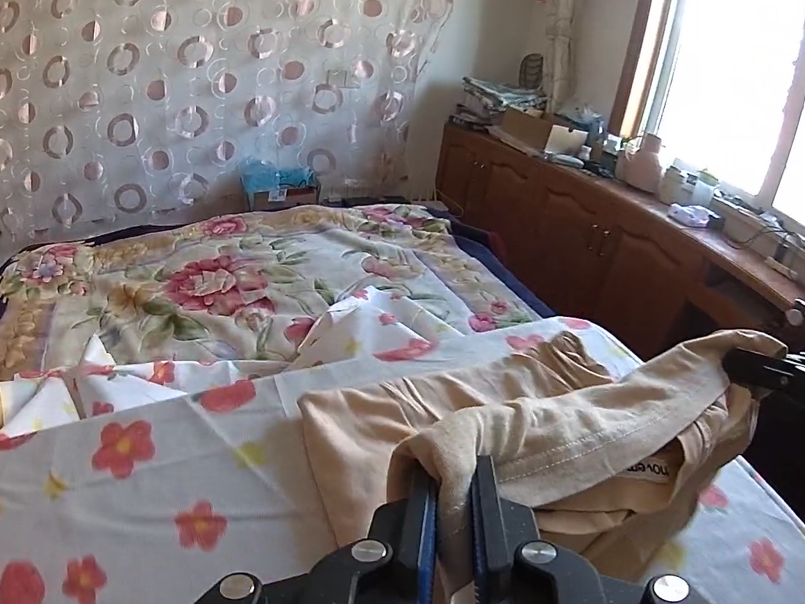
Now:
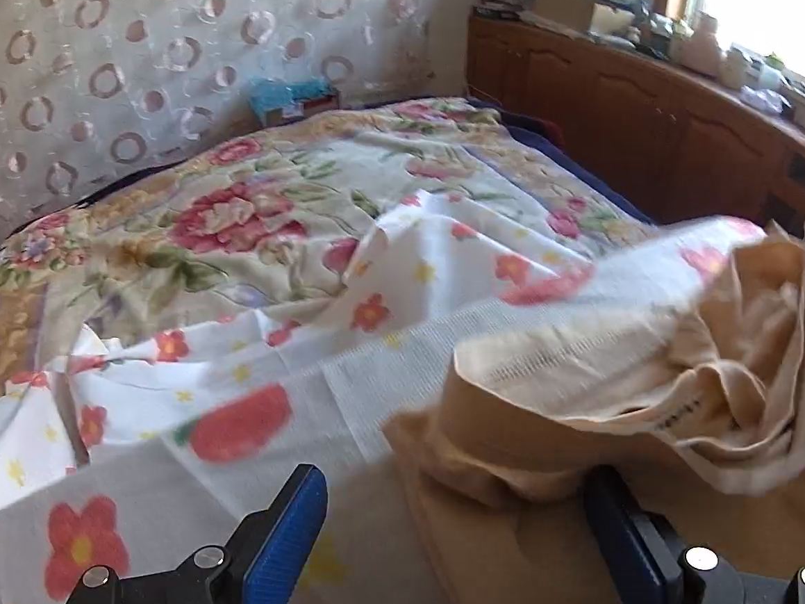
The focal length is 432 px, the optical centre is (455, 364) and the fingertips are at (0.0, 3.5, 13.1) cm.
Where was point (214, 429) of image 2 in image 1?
[211, 397]
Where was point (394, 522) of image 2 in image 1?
[296, 443]
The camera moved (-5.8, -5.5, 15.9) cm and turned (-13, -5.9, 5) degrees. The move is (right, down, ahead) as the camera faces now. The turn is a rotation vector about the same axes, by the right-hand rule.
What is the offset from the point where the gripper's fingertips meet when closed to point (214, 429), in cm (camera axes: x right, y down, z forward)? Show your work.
In image 1: (211, 397)
Lens distortion: noticeable, but triangulation still works here
With the camera's turn undone = (211, 397) rotated by (13, 5.9, -5) degrees = (265, 318)
Parallax in y = 318 - 429 = -111 px
Pixels from centre = 318 - 364 = -46 px
Depth = (focal length * move down - pixels from centre * move ahead) / parallax = (432 * (-5.5) - (-46) * 15.9) / (-111) = (-2376 - (-731.4)) / (-111) = -1644.6 / (-111) = 14.8 cm
Right of the camera ~ -9.4 cm
Down from the camera ~ 2.6 cm
From the fingertips = (right, down, depth) - fingertips = (-9.4, 2.6, 14.8) - (0.0, 3.5, 13.1) = (-9.4, -0.9, 1.7) cm
Between the fingers? no
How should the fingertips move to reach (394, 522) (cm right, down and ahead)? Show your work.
In image 1: (296, 443)
Lens distortion: small
With the camera's turn undone = (296, 443) rotated by (13, 5.9, -5) degrees = (350, 354)
Parallax in y = 354 - 522 = -168 px
Pixels from centre = 354 - 364 = -10 px
Depth = (focal length * move down - pixels from centre * move ahead) / parallax = (432 * (-5.5) - (-10) * 15.9) / (-168) = (-2376 - (-159)) / (-168) = -2217 / (-168) = 13.2 cm
Right of the camera ~ -2.0 cm
Down from the camera ~ 5.1 cm
From the fingertips = (right, down, depth) - fingertips = (-2.0, 5.1, 13.2) - (0.0, 3.5, 13.1) = (-2.0, 1.6, 0.1) cm
Between the fingers? maybe
